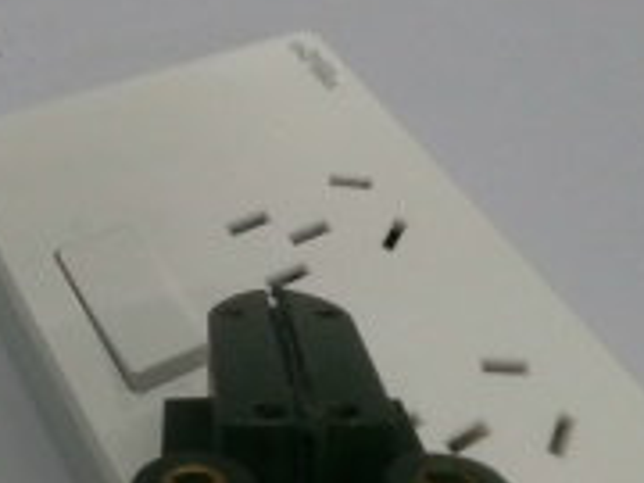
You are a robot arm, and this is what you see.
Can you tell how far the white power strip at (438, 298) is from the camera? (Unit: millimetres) 139
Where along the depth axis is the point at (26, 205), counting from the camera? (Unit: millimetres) 129
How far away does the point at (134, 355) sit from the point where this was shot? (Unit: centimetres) 11.5
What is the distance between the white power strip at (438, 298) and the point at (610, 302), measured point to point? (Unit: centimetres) 6.2
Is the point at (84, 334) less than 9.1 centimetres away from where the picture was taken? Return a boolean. false
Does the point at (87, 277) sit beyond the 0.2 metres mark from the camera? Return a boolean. false
